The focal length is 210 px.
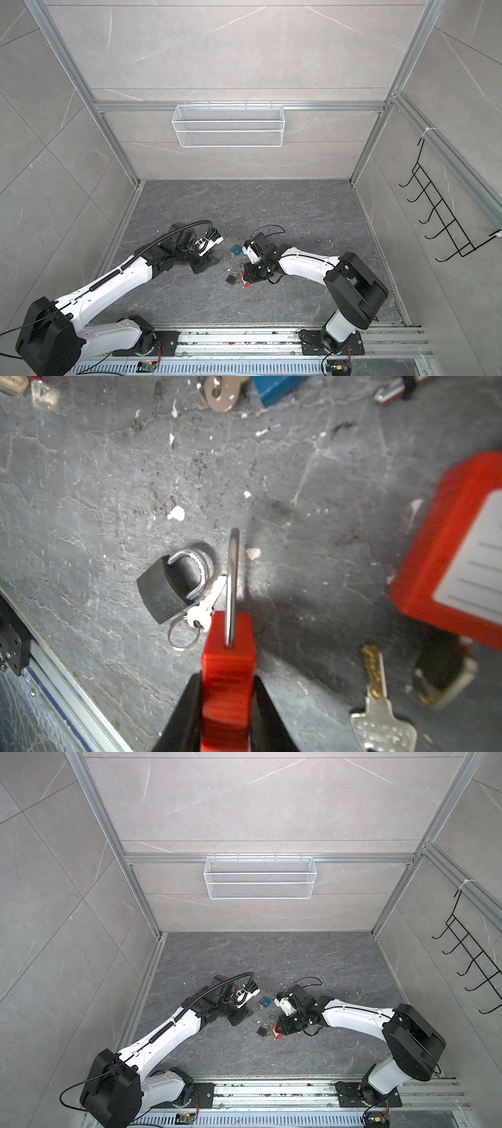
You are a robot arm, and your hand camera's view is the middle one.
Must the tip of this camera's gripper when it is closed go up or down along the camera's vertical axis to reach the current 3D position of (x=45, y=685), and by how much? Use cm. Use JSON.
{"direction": "down", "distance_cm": 8.8}

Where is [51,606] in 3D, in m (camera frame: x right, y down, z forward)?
(-0.206, 0.042, 0.195)

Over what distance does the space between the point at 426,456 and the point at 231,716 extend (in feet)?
0.36

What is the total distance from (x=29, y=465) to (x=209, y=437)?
0.19 metres

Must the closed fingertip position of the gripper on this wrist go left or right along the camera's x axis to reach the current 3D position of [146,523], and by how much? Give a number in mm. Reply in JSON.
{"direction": "left", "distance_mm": 56}

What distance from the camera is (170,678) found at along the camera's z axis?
146 mm

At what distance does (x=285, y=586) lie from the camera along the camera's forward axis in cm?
10.6

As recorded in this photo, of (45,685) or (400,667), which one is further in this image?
(45,685)

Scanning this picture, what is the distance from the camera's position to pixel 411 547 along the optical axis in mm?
84

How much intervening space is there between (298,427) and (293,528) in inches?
1.54

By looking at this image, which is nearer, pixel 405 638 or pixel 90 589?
pixel 405 638

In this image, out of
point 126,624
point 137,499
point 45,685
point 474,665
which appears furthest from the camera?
point 45,685

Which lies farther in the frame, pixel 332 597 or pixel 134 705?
pixel 134 705

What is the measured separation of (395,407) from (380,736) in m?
0.13

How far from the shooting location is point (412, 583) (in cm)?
7.2

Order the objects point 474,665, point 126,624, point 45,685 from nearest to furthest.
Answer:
point 474,665 < point 126,624 < point 45,685

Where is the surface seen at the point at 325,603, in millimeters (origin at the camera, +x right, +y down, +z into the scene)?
(33, 17, 101)

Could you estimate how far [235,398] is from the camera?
3.61 inches

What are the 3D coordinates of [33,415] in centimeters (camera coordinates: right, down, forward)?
(-18.1, -11.7, 15.6)

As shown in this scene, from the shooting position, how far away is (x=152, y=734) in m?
0.17

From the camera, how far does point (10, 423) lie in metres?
0.17

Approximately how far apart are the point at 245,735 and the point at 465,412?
0.13 metres

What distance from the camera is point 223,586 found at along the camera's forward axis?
0.12 m

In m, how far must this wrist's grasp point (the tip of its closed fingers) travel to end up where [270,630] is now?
0.03

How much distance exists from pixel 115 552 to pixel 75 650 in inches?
4.87

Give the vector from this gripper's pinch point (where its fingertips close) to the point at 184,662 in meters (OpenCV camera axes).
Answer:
(-0.033, 0.012, 0.045)

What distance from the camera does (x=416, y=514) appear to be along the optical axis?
0.277 feet
